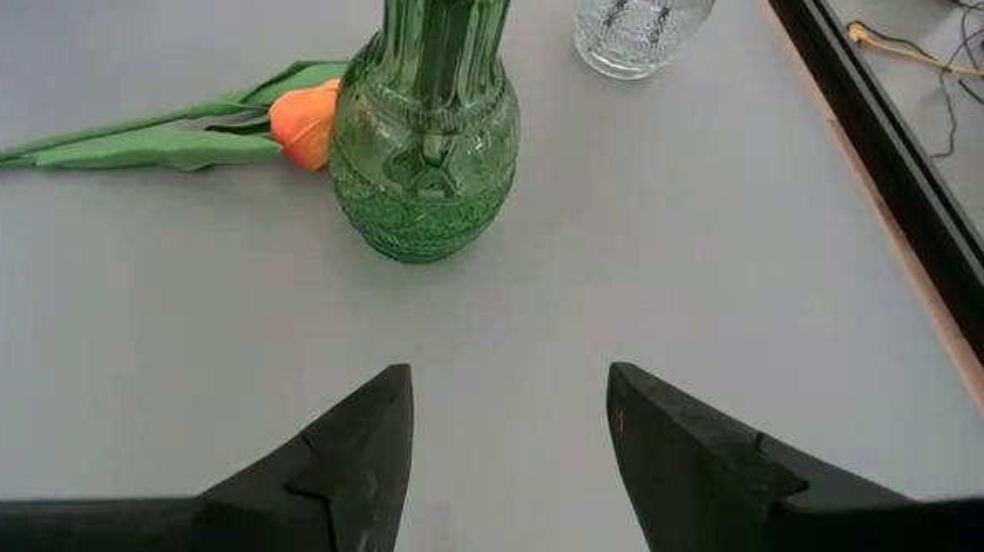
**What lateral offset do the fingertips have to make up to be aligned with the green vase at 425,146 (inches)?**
Left by 0.9 in.

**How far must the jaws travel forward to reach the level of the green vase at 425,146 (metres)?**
0.088 m.

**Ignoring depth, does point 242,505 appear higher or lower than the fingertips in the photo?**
Lower.

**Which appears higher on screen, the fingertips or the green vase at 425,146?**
The green vase at 425,146.

